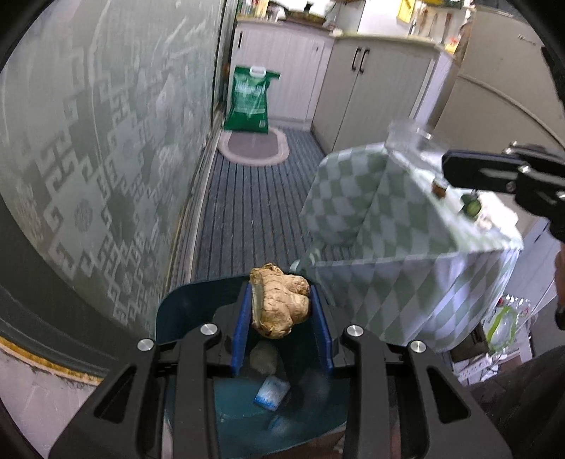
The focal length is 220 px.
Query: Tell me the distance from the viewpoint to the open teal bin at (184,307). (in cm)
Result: Around 26.2cm.
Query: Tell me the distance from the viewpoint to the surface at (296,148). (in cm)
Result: Around 116.8cm.
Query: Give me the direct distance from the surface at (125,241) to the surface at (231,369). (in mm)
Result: Around 232mm.
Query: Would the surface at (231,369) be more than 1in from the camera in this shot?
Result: Yep.
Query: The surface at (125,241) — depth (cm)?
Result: Around 21.5cm.
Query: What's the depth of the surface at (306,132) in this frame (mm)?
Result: Around 1357mm.
